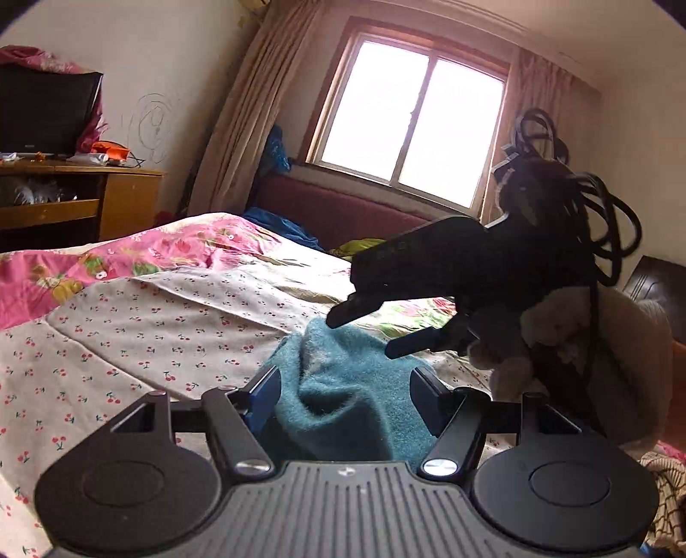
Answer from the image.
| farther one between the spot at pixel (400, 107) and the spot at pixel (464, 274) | the spot at pixel (400, 107) |
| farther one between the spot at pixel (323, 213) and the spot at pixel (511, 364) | the spot at pixel (323, 213) |
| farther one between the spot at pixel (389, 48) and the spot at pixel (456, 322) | the spot at pixel (389, 48) |
